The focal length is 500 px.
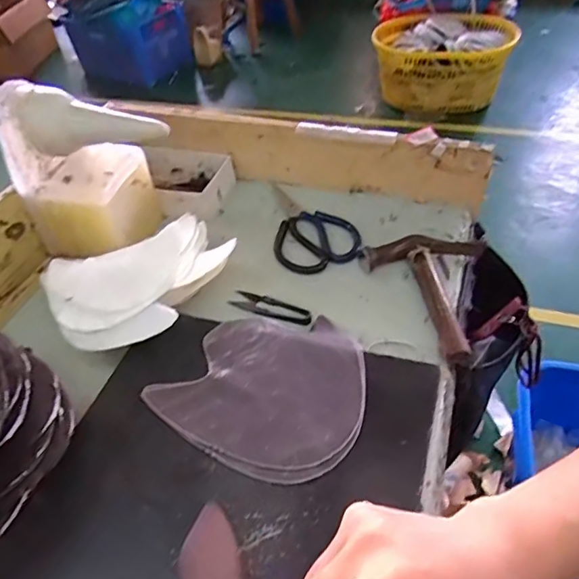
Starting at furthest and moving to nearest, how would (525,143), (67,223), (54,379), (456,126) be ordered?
(456,126), (525,143), (67,223), (54,379)

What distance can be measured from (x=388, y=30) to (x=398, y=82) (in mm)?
223

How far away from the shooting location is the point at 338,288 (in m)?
0.576

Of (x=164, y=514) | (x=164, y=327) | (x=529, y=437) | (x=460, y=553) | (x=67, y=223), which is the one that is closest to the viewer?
(x=460, y=553)

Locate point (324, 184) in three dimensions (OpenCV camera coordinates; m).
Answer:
(0.050, -0.149, 0.719)

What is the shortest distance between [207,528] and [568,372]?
2.429ft

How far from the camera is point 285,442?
417mm

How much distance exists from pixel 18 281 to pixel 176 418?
336 millimetres

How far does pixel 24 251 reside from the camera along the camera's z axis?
63.1cm

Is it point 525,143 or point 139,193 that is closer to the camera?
point 139,193

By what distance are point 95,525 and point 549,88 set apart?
9.166ft

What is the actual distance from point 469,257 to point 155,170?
48.0 centimetres

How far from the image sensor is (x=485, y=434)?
1187 millimetres

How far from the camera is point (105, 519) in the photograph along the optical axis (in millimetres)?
395

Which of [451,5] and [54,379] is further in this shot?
[451,5]

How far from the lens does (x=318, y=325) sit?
0.542 metres

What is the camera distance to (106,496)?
409 millimetres

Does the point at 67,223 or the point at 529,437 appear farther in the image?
the point at 529,437

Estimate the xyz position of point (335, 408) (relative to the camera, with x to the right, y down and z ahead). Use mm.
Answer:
(39, 102, 434)

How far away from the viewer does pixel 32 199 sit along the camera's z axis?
0.598 meters

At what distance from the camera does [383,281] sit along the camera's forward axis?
0.580m

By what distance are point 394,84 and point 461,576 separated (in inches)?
97.34

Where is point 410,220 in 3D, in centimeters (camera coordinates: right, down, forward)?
(15.7, -9.0, 65.6)
